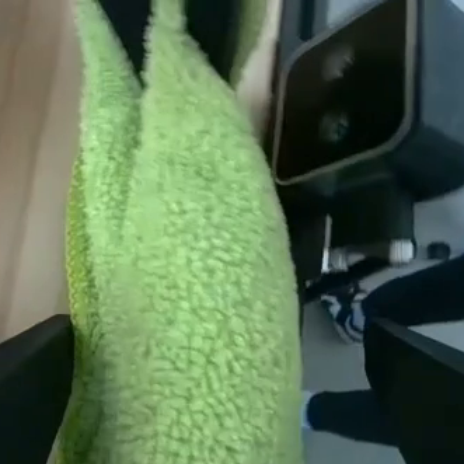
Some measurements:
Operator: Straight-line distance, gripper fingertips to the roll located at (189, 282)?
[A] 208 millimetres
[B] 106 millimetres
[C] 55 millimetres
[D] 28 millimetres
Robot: D
